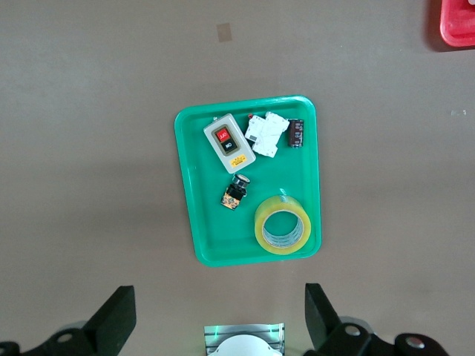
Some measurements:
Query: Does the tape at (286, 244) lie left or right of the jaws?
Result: Right
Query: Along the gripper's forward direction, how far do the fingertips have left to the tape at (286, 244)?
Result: 0.42 metres
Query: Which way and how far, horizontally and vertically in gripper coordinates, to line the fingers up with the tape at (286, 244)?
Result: Right: 0.10 metres, then down: 0.10 metres
